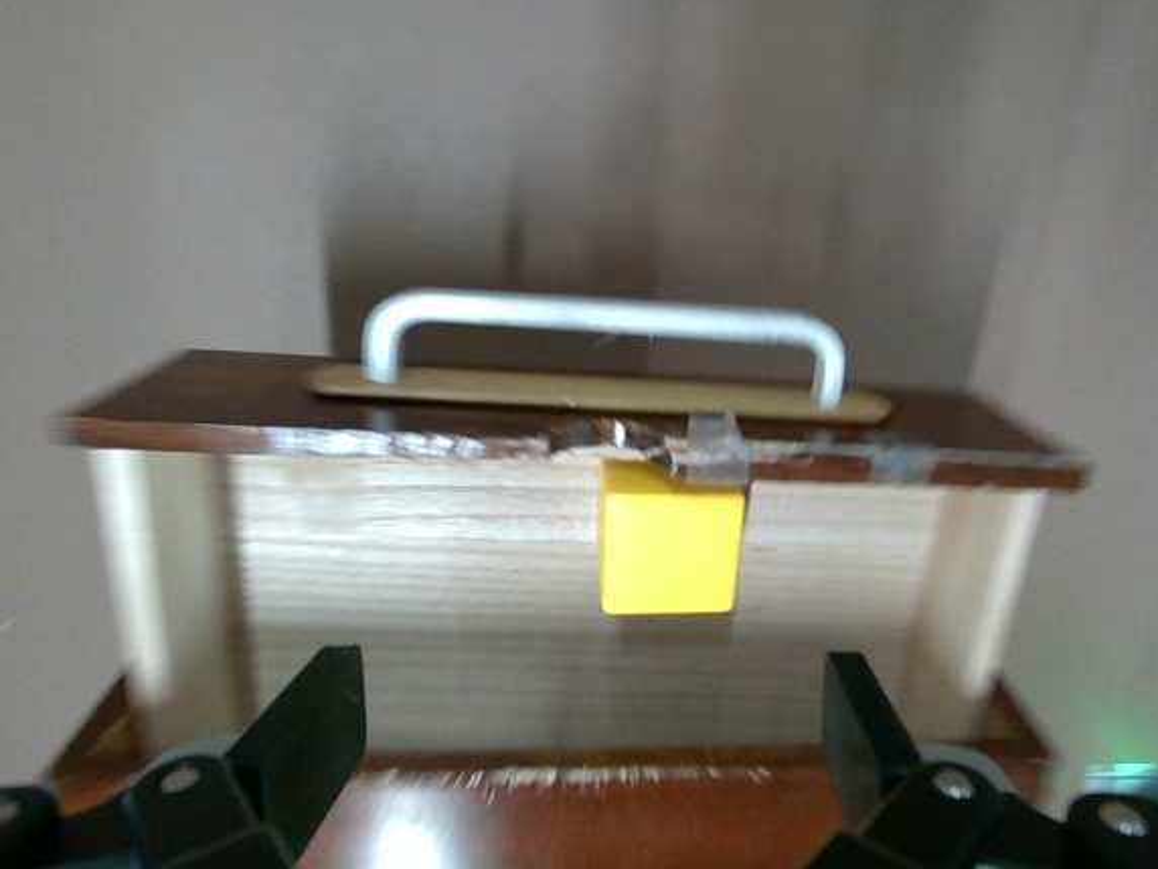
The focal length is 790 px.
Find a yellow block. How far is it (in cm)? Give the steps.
Location: (669, 541)
Opposite edges: (598, 538), (741, 538)
Size in the image = 741 − 598 = 143 px
Real size ≈ 5.2 cm
Distance from the camera = focal length × real size ÷ size in the image = 790 × 5.2 ÷ 143 = 28.7 cm
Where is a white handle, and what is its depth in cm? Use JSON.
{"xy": [602, 321], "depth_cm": 27.8}
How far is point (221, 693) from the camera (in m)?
0.327
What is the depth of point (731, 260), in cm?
42.4
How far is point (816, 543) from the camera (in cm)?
34.9
